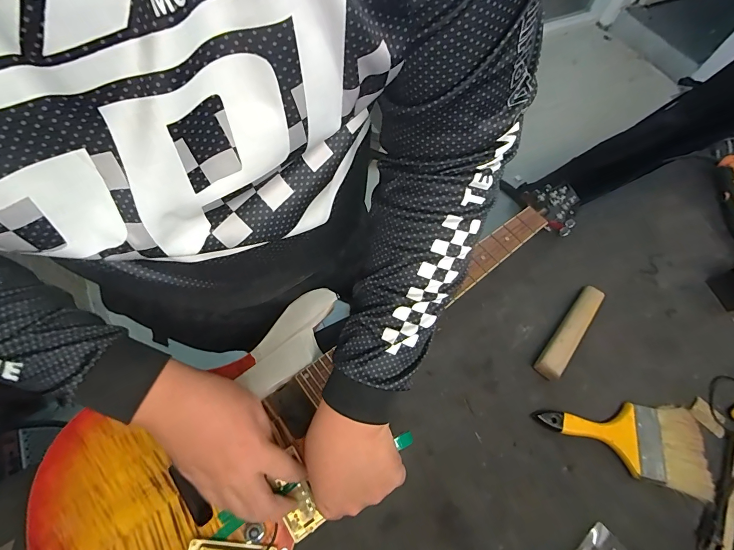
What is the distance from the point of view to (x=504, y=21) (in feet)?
0.682

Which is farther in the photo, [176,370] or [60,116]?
[176,370]

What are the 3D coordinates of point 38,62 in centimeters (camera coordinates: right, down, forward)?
(-13.2, -8.5, 14.5)

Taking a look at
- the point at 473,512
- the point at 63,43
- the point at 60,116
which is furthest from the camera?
the point at 473,512

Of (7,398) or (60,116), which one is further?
(7,398)

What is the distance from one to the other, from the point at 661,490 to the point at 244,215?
637 millimetres

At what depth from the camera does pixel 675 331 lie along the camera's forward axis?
0.616m

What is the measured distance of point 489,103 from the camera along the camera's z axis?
0.247 m

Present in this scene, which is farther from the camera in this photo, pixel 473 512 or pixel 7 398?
pixel 7 398

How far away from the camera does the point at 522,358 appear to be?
575 millimetres

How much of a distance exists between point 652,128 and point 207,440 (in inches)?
60.88

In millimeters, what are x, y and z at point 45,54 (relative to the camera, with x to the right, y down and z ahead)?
(-126, -87, 142)

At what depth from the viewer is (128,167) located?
0.188 m

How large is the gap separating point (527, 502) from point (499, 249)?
0.361 metres

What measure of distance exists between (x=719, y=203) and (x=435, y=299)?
789 mm

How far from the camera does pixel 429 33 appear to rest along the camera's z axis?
0.679 feet

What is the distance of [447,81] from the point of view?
9.06 inches

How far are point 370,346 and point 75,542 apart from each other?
0.405 meters

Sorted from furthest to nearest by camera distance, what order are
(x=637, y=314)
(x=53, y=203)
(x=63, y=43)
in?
(x=637, y=314)
(x=53, y=203)
(x=63, y=43)

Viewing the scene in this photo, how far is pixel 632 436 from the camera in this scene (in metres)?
0.514

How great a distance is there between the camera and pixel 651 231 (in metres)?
0.715

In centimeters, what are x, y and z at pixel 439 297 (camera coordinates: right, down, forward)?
(6.1, 1.8, 30.9)

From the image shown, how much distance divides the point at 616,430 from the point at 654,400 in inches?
3.59
